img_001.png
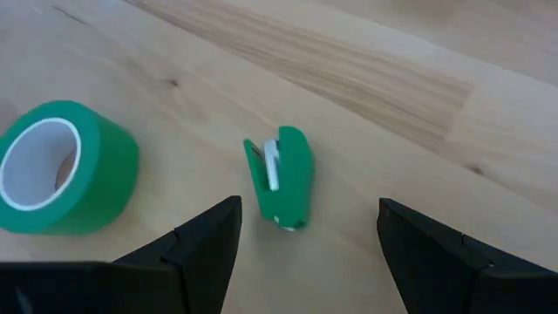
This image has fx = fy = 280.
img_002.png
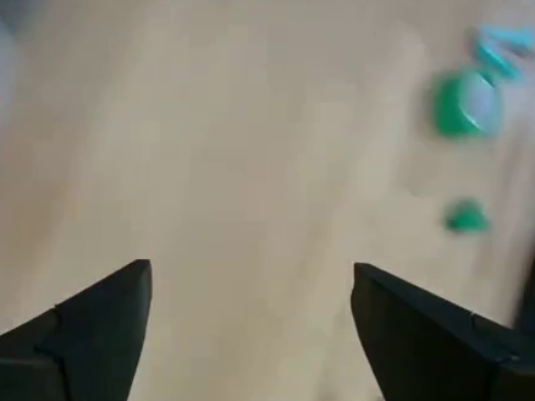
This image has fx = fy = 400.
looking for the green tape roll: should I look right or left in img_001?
Left
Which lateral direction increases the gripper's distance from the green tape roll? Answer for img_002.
Left
